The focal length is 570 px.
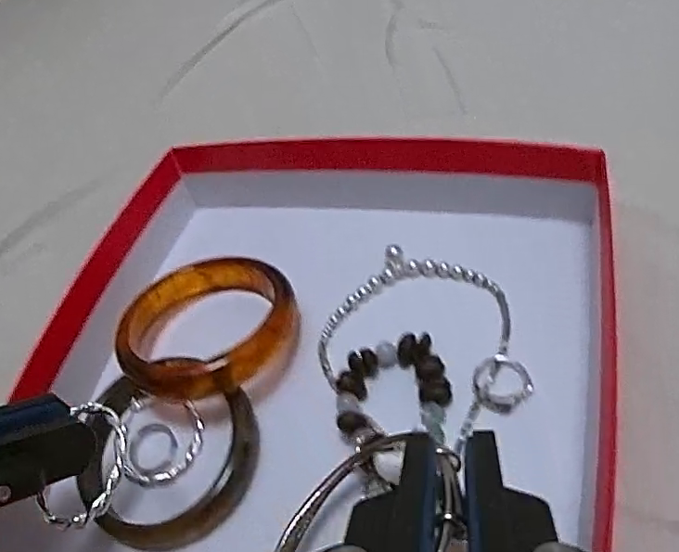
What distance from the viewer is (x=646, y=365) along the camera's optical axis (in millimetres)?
180

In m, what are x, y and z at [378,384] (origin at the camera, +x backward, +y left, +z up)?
(-0.199, -0.013, -0.038)

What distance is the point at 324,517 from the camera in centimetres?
16.8

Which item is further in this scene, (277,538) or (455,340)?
(455,340)

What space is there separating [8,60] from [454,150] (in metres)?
0.700

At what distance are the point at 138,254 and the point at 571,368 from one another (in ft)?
0.632

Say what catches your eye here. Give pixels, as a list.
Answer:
- hoop (311, 510)
- tray (603, 343)
- amber bangle (274, 339)
- twisted ring (111, 473)
- dark bangle (237, 464)

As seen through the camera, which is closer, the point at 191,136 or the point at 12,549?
the point at 12,549

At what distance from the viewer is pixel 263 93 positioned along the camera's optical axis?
0.373 metres

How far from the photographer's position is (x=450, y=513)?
0.111 meters

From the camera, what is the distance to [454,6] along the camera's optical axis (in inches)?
16.60

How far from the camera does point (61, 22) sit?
2.275 ft

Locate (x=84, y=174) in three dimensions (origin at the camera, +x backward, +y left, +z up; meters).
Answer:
(-0.358, 0.175, 0.068)

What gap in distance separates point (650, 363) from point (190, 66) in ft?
1.325

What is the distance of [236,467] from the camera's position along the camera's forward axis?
182mm

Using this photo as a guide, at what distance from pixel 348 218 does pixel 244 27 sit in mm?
303

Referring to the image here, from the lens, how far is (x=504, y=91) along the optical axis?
1.041 ft

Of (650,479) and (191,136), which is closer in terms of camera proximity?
(650,479)
